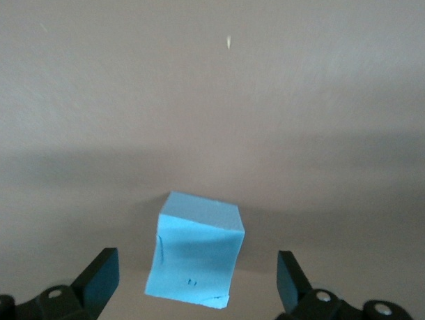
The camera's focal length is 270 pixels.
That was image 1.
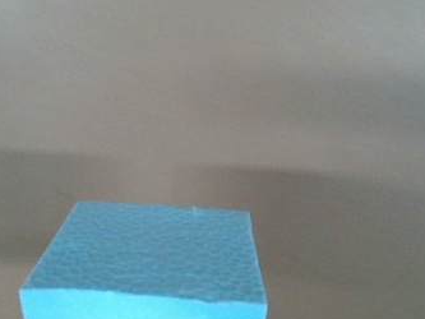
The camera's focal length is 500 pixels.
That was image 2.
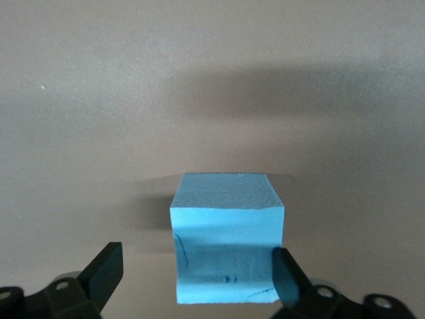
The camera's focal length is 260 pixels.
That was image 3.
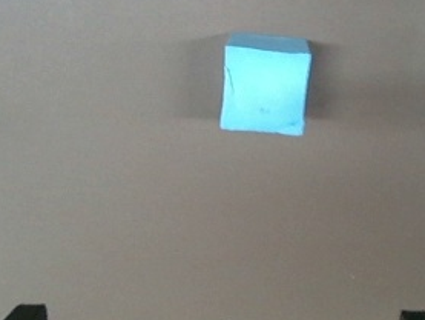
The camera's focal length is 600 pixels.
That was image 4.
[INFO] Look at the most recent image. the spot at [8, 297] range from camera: 55.8 centimeters
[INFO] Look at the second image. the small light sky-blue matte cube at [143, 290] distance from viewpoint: 12.8 centimeters
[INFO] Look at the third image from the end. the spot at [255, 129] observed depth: 28.4 centimeters
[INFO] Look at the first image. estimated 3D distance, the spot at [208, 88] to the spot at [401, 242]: 21.2 centimeters
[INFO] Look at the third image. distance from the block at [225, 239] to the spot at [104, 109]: 11.8 centimeters
